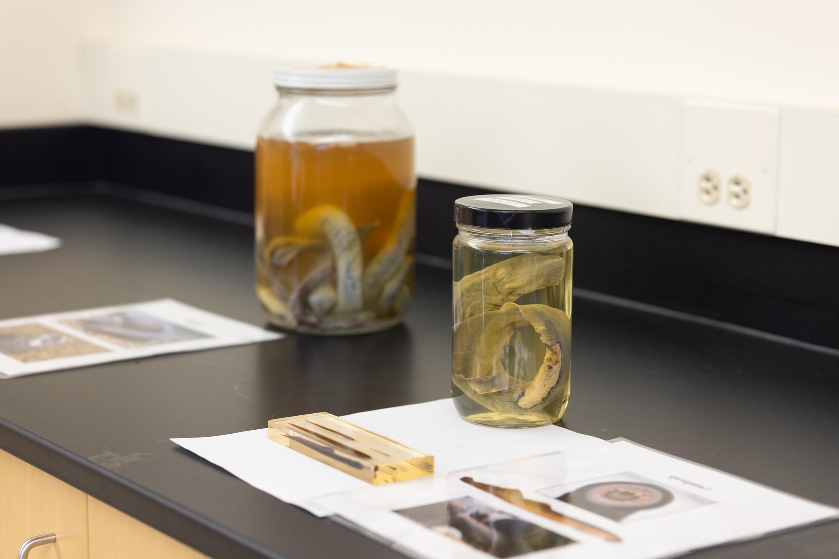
From the image, the width of the large glass jar @ (334, 202) is estimated at 15 cm.
The Euclidean distance from the black plastic jar lid @ (513, 211) to the amber resin block @ (350, 448) measures 22 cm.
To fit around the outlet cover plate @ (731, 158), the fingers should spread 12 cm.
Along its longest axis, the black plastic jar lid measures 9 cm.
